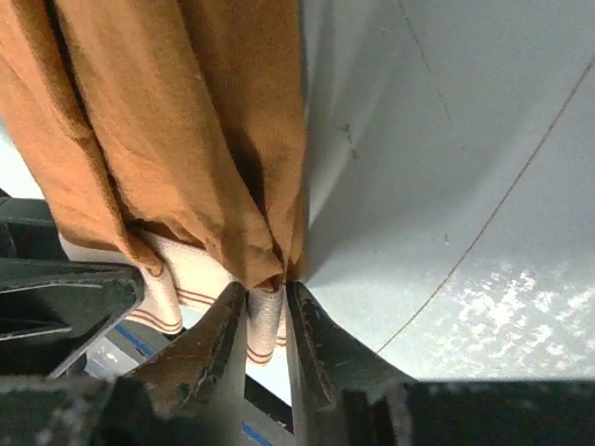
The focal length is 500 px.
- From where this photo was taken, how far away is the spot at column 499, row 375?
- The camera is 12.4 cm from the spot at column 499, row 375.
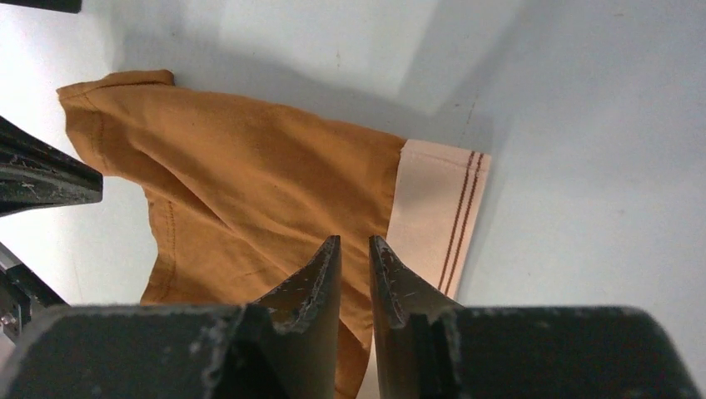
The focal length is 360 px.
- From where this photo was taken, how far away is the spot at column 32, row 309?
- The camera is 39.3 cm from the spot at column 32, row 309.
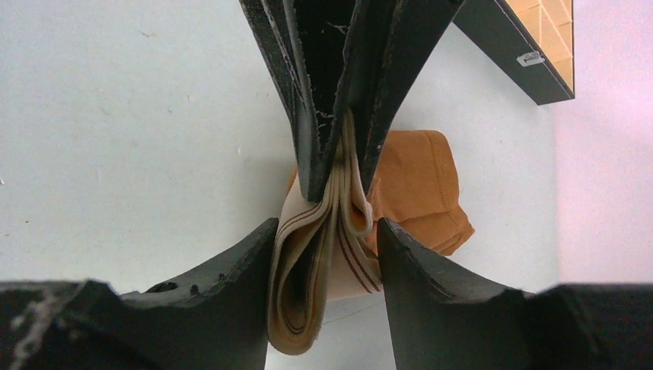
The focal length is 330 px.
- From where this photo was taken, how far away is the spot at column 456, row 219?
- The camera is 25.5 cm from the spot at column 456, row 219.
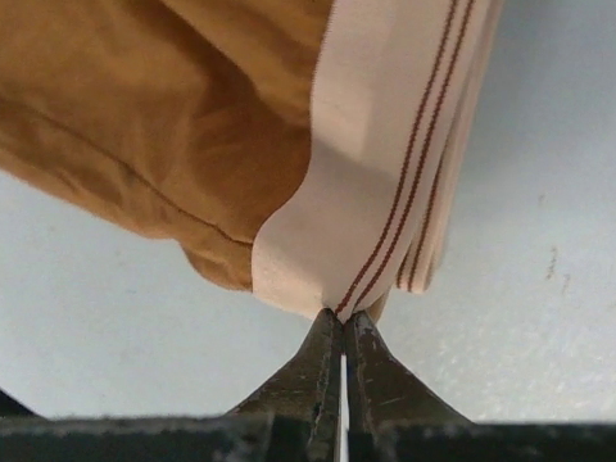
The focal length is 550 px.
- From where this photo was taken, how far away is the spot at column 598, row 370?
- The camera is 14.4 cm from the spot at column 598, row 370.
